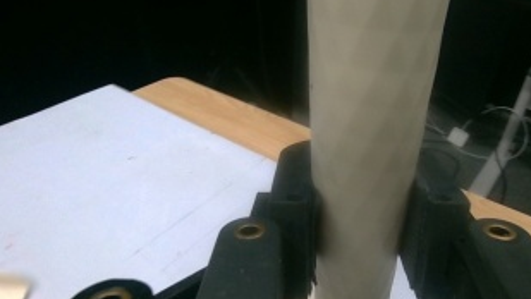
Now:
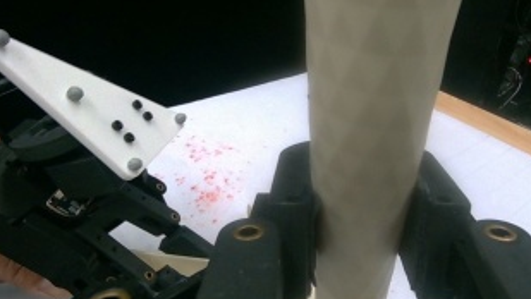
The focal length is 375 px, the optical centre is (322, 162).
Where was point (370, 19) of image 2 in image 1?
moved
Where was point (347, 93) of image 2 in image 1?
moved
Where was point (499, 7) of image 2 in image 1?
out of view
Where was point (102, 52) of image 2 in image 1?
out of view
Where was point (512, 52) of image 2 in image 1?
hidden
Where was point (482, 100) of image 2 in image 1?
hidden
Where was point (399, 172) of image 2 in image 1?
on the gripper
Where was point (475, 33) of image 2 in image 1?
hidden
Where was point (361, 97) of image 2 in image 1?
moved
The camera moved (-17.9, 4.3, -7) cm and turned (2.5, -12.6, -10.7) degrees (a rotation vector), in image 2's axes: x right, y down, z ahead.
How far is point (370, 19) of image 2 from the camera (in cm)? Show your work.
Match in image 1: it moved, so can't triangulate
Depth: about 5.7 cm
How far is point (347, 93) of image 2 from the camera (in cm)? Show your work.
Match in image 1: it moved, so can't triangulate
Depth: about 6.5 cm
